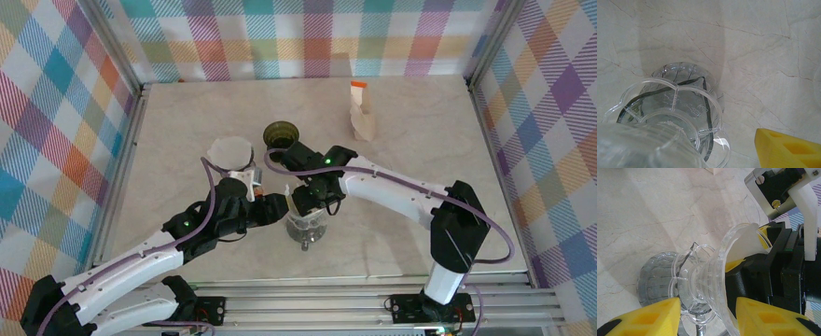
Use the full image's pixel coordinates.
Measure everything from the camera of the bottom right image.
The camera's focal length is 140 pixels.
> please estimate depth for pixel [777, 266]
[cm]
about 10.2cm
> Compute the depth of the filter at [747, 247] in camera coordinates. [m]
about 0.120m
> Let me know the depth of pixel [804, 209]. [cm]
about 8.9cm
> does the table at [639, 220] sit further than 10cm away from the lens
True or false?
true
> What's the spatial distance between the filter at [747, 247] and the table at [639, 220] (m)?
about 0.193m
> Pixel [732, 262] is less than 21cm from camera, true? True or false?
true
